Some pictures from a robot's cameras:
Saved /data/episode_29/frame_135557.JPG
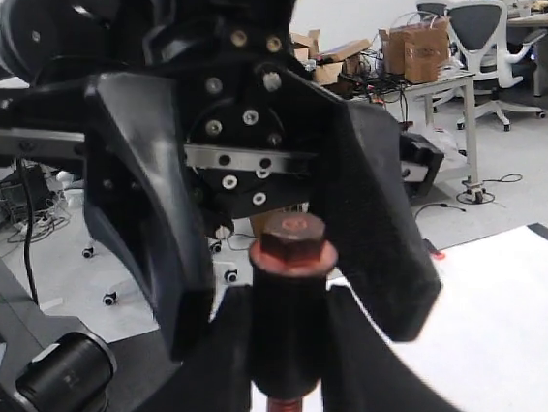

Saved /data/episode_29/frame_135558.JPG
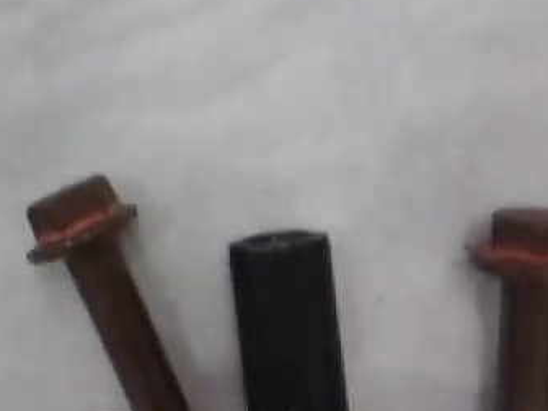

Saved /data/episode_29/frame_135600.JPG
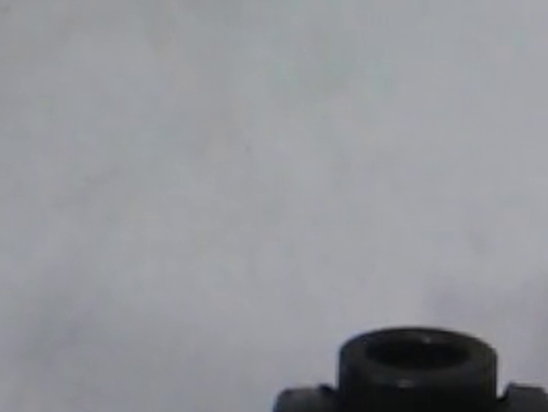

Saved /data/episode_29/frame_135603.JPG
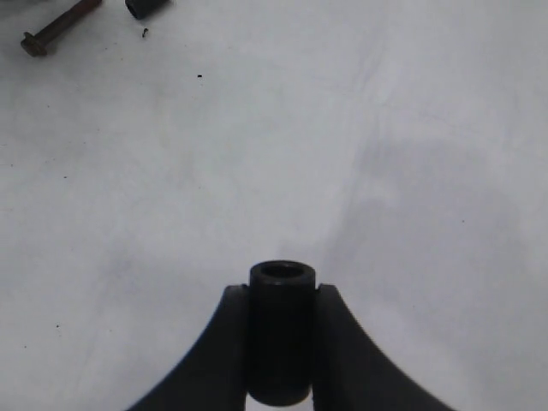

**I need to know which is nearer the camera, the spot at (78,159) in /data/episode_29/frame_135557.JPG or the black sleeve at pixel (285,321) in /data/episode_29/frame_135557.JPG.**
the black sleeve at pixel (285,321) in /data/episode_29/frame_135557.JPG

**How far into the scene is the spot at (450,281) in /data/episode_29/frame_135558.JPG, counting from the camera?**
0.14 meters

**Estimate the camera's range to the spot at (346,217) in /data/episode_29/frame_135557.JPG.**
0.13 meters

